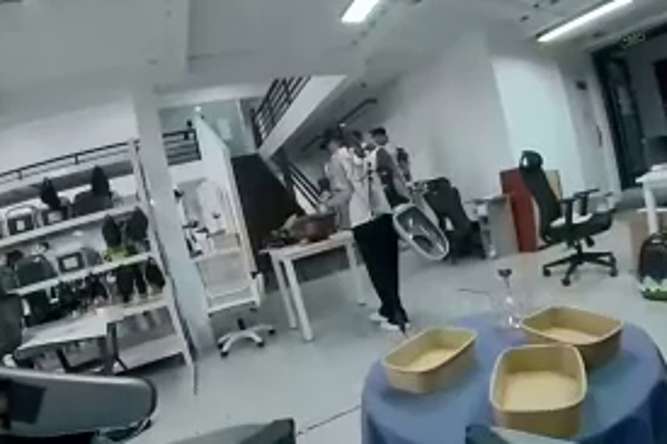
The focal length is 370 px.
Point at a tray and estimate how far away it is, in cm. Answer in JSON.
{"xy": [415, 355], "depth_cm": 65.8}
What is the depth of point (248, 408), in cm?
192.7
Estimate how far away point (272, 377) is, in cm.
231.6
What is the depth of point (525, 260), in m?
3.632
